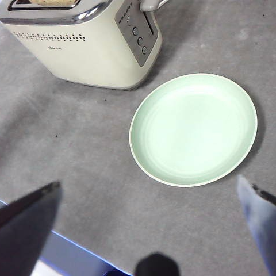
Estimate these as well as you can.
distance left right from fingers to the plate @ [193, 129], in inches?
2.6 inches to the right

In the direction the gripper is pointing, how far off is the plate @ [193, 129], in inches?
approx. 10.8 inches

